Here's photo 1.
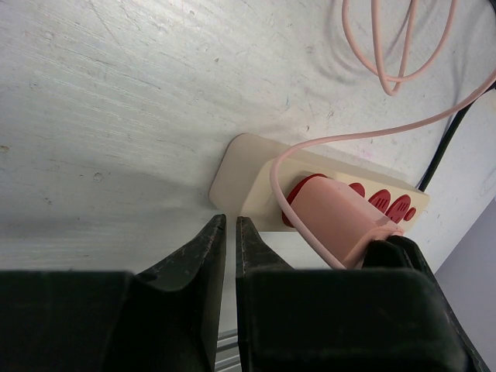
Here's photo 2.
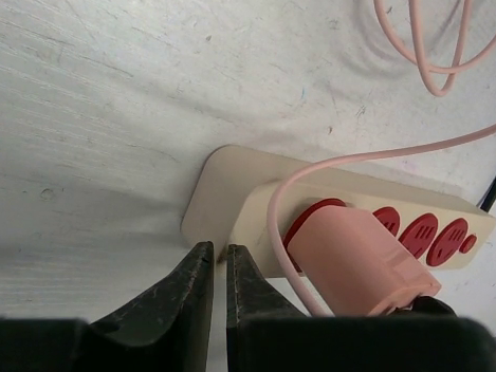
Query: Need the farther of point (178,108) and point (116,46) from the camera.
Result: point (178,108)
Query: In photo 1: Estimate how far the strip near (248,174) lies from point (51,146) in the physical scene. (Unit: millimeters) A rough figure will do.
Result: ~83mm
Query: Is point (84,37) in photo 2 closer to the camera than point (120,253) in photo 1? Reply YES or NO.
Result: YES
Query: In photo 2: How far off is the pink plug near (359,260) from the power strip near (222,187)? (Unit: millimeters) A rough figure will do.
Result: ~55mm
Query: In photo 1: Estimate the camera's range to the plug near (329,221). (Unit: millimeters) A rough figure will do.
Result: ~143mm
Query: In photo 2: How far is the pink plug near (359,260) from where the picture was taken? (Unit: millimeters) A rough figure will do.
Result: ~146mm
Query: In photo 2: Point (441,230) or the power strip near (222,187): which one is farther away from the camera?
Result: point (441,230)
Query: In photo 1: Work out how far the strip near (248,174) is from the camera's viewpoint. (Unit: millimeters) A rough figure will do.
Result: ~148mm
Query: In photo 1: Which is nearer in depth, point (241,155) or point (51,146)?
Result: point (51,146)
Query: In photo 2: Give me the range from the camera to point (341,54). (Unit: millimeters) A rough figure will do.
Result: ~178mm
